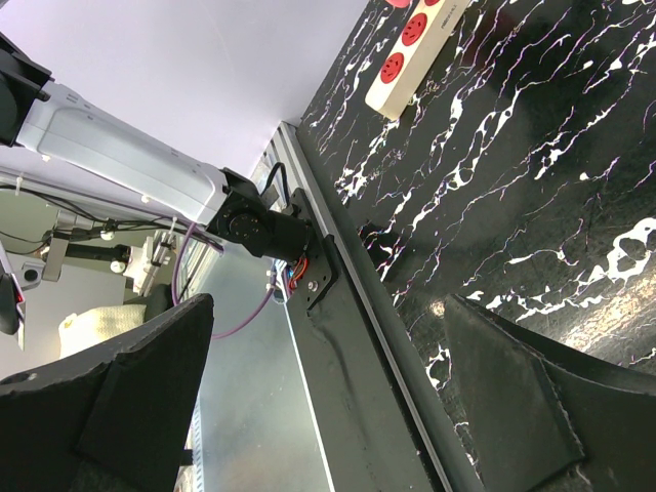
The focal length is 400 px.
### What depth does the camera see point (12, 156) at, in cm?
about 69.8 cm

### distance camera point (155, 303)
Answer in cm.
about 206.5 cm

### Find the depth of point (580, 427). Answer in cm.
about 6.8 cm

### Okay, point (186, 407) versus point (152, 35): which one's closer to the camera?
point (186, 407)

